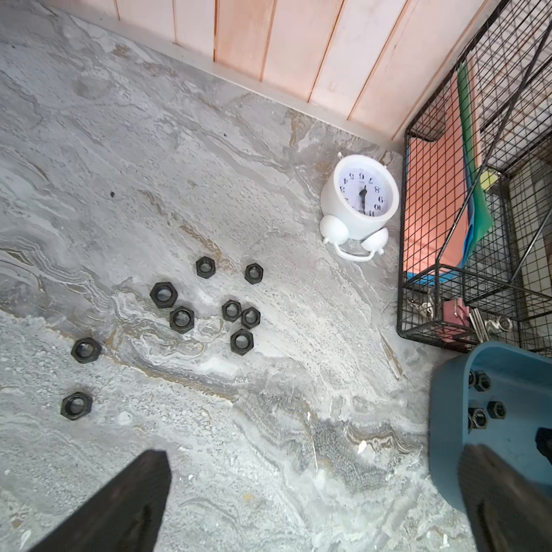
Which gripper-frame move puts the fingers right at the white alarm clock? Answer: right: 0.055 meters, up: 0.012 meters, forward: 0.308 meters
